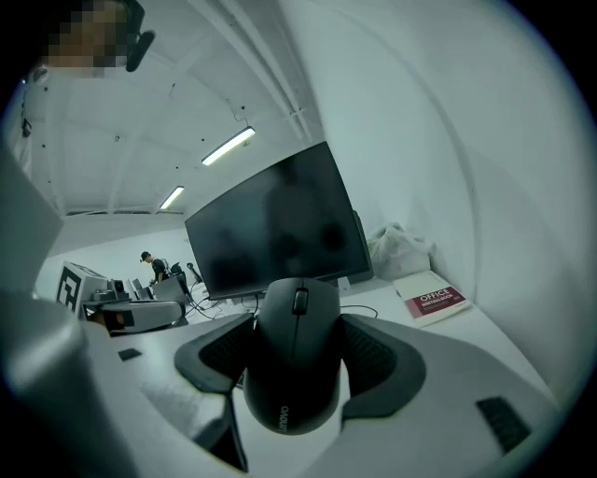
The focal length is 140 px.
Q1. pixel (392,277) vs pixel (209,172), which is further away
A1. pixel (209,172)

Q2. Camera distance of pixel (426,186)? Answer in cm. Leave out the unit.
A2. 31.1

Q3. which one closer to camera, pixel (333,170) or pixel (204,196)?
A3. pixel (333,170)

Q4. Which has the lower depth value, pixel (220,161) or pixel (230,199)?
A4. pixel (230,199)

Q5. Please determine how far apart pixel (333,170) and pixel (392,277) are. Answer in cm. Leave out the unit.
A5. 37.9

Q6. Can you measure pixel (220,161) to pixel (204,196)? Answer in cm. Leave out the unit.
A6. 147.6

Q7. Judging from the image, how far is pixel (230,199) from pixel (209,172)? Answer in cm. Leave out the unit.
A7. 374.9

